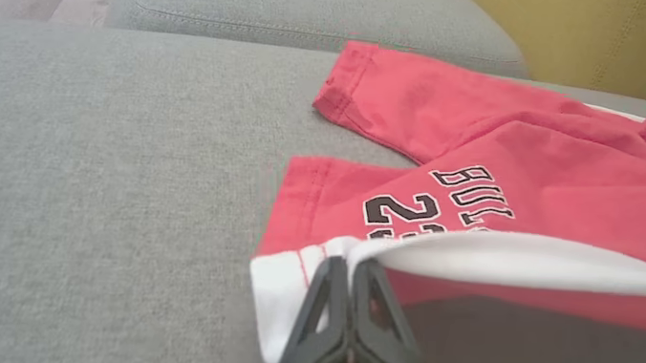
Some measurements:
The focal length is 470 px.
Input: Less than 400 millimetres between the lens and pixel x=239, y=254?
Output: yes
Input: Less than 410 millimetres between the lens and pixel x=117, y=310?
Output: yes
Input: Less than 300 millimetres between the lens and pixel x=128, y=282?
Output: yes
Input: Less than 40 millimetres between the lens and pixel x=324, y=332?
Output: no
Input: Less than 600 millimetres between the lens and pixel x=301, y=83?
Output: yes
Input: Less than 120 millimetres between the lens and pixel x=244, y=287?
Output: no
